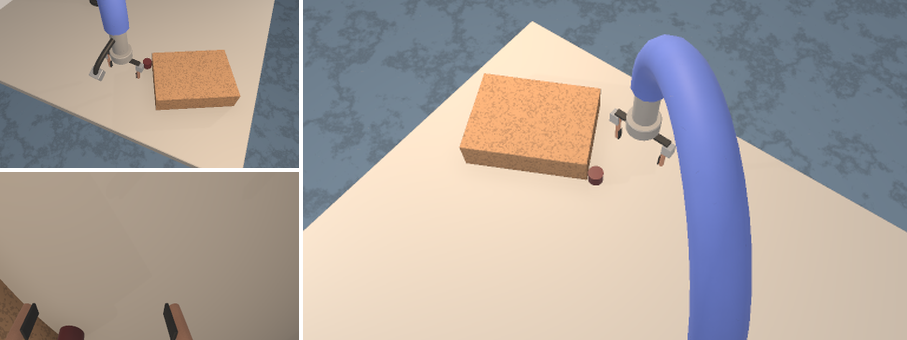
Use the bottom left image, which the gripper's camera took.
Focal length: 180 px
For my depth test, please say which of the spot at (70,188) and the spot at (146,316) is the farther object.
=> the spot at (146,316)
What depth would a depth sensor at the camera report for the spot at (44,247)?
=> about 12.7 centimetres
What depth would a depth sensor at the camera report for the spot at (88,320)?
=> about 17.4 centimetres
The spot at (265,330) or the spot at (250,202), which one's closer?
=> the spot at (250,202)
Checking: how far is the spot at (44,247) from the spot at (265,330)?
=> about 35.8 centimetres
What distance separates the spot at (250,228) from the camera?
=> about 15.5 centimetres
